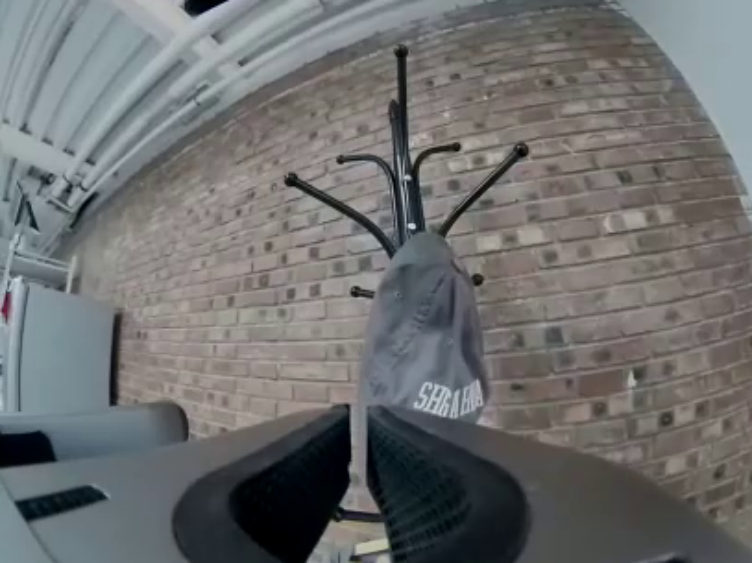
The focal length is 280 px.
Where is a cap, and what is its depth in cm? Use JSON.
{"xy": [424, 338], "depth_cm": 23.5}
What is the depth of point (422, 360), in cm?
22.9
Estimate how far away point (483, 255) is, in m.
0.638
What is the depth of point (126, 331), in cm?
128.3
